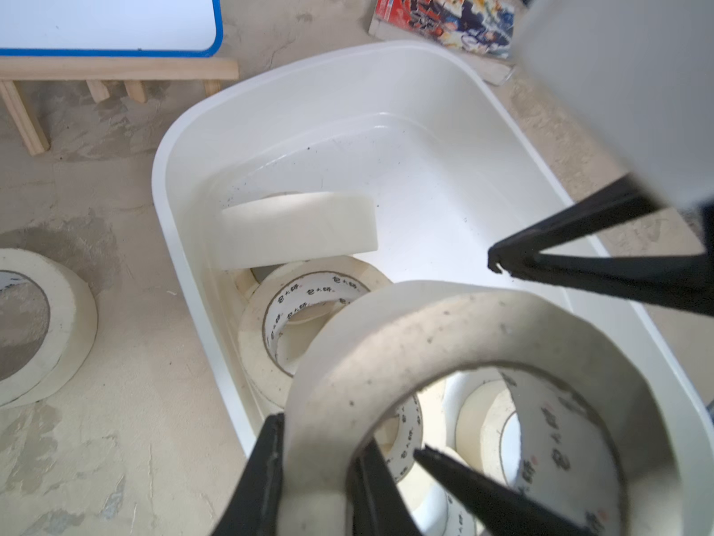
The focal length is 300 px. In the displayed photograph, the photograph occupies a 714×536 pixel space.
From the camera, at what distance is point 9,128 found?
24.8 centimetres

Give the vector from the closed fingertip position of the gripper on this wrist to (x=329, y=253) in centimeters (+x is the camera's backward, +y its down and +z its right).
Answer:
(-7.9, -5.6, -0.5)

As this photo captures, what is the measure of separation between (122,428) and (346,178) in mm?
300

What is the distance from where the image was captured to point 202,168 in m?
0.235

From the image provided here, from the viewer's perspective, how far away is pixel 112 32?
0.674 ft

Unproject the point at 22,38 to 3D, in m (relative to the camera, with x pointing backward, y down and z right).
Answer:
(-0.190, -0.161, -0.250)

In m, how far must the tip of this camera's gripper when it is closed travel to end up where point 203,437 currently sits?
0.205

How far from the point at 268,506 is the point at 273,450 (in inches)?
0.54

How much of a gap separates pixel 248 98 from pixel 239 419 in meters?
0.219

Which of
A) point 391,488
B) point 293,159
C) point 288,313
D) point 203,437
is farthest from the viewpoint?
point 293,159

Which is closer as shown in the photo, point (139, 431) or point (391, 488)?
point (391, 488)

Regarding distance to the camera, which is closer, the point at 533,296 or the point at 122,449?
the point at 533,296

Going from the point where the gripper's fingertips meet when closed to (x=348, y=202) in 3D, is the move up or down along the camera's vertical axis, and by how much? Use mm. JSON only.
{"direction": "up", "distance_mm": 84}

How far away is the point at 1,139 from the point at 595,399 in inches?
17.91

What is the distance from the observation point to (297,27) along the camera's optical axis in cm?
36.7

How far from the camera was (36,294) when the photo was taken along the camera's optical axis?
8.99 inches

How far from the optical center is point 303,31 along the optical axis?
14.46 inches

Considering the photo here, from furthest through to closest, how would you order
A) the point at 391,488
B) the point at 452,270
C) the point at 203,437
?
the point at 452,270 → the point at 203,437 → the point at 391,488

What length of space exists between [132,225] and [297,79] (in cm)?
19.8

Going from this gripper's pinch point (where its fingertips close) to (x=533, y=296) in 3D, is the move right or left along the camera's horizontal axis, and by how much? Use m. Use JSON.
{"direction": "right", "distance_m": 0.053}

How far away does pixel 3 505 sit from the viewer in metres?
0.194

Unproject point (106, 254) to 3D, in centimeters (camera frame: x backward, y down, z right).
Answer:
(-24.9, -1.1, -23.0)

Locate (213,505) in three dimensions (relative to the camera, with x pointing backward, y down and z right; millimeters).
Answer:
(-233, 179, -116)

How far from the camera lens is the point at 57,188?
0.249 meters

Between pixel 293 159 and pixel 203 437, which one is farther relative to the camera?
pixel 293 159

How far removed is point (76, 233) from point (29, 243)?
3.7cm

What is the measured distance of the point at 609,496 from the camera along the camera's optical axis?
0.298 feet
